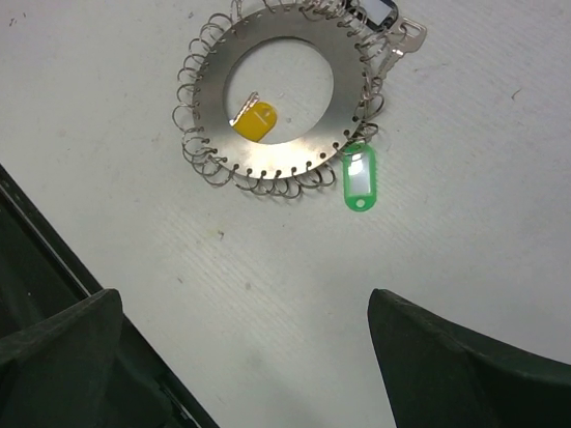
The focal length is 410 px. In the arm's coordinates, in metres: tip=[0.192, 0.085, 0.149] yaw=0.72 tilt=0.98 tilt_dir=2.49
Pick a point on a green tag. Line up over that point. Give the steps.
Green tag: pixel (359, 161)
Where the gripper would land: (309, 290)
Offset right in the image ~ 0.038 m
Offset up in the image ~ 0.092 m
Image right, in the arm's axes = (cos(yaw), sin(yaw)) = (cos(0.72), sin(0.72)) = (0.752, 0.659)
Image up, in the arm's axes = (-sin(yaw), cos(yaw)) = (-0.659, 0.752)
Move = offset right * image right + offset up * image up = 0.038 * (0.752, 0.659) + 0.092 * (-0.659, 0.752) = (-0.032, 0.094) m
Goal = tip + move = (0.192, 0.085) + (-0.032, 0.094) = (0.160, 0.179) m
Distance to move = sqrt((-0.032)**2 + 0.094**2) = 0.099 m
Lined up already (within 0.02 m)? 0.099 >= 0.02, so no
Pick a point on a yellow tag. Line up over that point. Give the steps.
Yellow tag: pixel (257, 119)
Where the gripper would land: (309, 290)
Offset right in the image ~ -0.037 m
Offset up in the image ~ 0.131 m
Image right, in the arm's axes = (cos(yaw), sin(yaw)) = (cos(0.72), sin(0.72)) = (0.752, 0.659)
Image up, in the arm's axes = (-sin(yaw), cos(yaw)) = (-0.659, 0.752)
Move = offset right * image right + offset up * image up = -0.037 * (0.752, 0.659) + 0.131 * (-0.659, 0.752) = (-0.114, 0.074) m
Goal = tip + move = (0.192, 0.085) + (-0.114, 0.074) = (0.078, 0.159) m
Distance to move = sqrt((-0.114)**2 + 0.074**2) = 0.136 m
Lined up already (within 0.02 m)? 0.136 >= 0.02, so no
